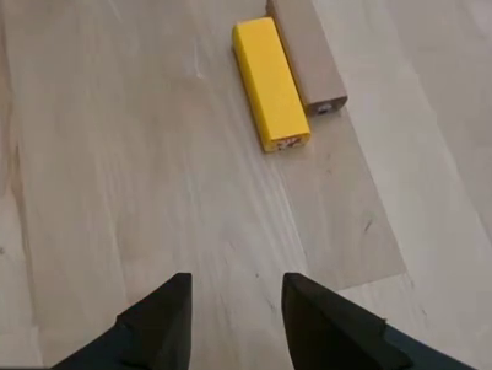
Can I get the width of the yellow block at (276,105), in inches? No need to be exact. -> 1 in
